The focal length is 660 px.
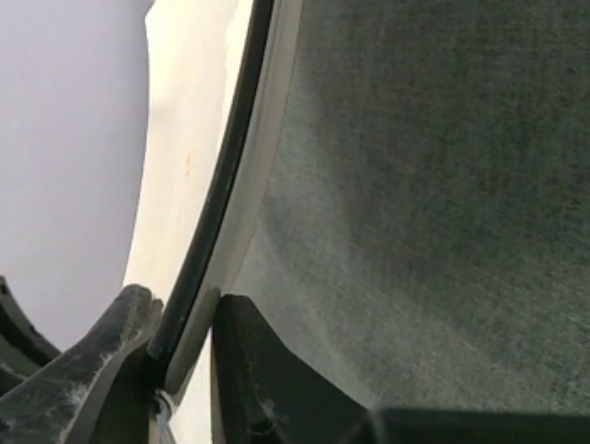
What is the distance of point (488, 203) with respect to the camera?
22.3 centimetres

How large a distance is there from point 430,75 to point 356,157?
0.066m

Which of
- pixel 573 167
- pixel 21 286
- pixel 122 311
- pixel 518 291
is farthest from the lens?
pixel 21 286

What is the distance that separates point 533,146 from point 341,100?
0.410ft

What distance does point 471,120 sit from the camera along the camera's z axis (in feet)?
0.750

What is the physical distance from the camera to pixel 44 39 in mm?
735

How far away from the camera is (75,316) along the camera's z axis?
81.8cm

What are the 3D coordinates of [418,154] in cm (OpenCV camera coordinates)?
(4.6, -2.5, 25.9)

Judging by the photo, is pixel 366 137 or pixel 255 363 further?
pixel 366 137

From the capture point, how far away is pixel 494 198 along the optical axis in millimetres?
221

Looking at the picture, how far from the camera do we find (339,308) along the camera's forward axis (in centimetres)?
32.7

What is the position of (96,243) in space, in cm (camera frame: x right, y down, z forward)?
(-24.9, 2.8, 80.8)

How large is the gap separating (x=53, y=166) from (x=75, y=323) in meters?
0.204

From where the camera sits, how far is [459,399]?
0.804 feet

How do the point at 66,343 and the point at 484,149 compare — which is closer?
the point at 484,149

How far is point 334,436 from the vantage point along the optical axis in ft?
0.235

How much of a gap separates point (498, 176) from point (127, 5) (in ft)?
2.125

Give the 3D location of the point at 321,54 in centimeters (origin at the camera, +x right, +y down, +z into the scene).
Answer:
(1.2, -8.2, 33.2)

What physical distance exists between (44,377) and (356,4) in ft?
0.798

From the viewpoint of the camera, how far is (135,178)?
807 millimetres

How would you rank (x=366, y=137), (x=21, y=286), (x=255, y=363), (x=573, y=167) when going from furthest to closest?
(x=21, y=286), (x=366, y=137), (x=573, y=167), (x=255, y=363)

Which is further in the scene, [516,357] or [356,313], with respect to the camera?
[356,313]

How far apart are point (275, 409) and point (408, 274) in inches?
7.65
